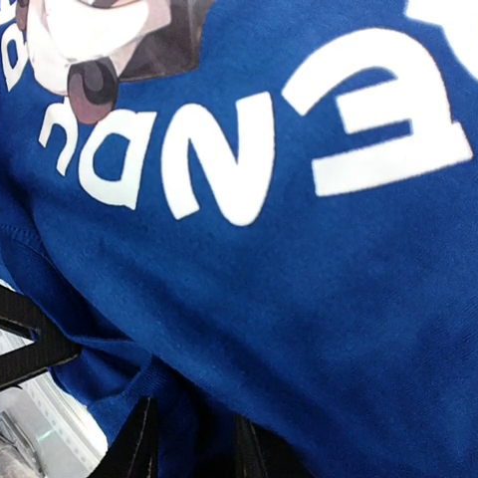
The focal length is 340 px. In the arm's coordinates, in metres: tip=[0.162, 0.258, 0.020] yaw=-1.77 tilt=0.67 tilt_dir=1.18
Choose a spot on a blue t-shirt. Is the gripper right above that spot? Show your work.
Blue t-shirt: pixel (273, 241)
Spot straight below the gripper: (199, 406)
Gap right in the picture ~ 0.017 m
Gap up in the picture ~ 0.056 m
Picture right, in the arm's axes = (cos(yaw), sin(yaw)) = (cos(-1.77), sin(-1.77)) = (-0.198, -0.980)
Picture up, in the arm's axes = (-sin(yaw), cos(yaw)) = (0.980, -0.198)
Move = gap right * picture right + gap up * picture up = 0.017 * (-0.198, -0.980) + 0.056 * (0.980, -0.198) = (0.052, -0.028) m
Target = tip + move = (0.162, 0.258) + (0.052, -0.028) = (0.214, 0.230) m
Length of the move = sqrt(0.052**2 + (-0.028)**2) = 0.059 m
Lined up (within 0.02 m)? 0.059 >= 0.02, so no
